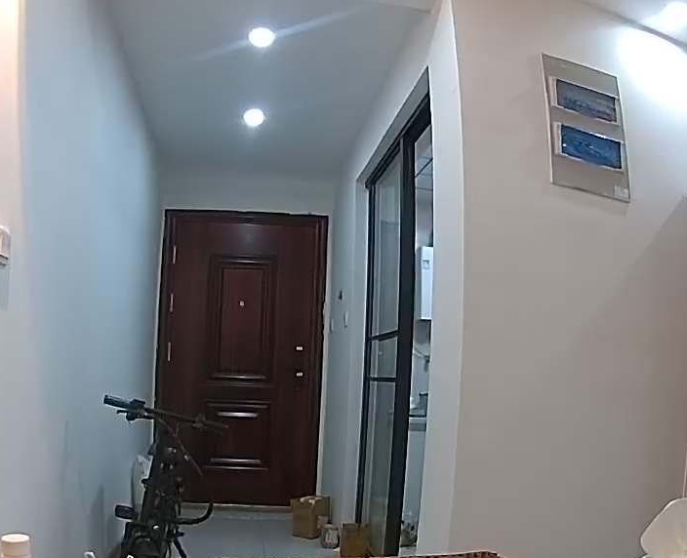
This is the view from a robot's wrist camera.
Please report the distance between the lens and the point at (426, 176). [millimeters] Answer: Measured from the camera, the point at (426, 176) is 2762 mm away.
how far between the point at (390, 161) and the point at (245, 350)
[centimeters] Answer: The distance from the point at (390, 161) to the point at (245, 350) is 184.9 cm.
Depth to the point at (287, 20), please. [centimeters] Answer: In camera coordinates, the point at (287, 20) has a depth of 238.0 cm.
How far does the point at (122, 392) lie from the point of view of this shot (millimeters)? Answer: Measured from the camera, the point at (122, 392) is 2932 mm away.
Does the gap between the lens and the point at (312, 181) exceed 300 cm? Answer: Yes.
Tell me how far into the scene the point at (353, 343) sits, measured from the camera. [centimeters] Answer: The distance from the camera to the point at (353, 343) is 368.7 cm.
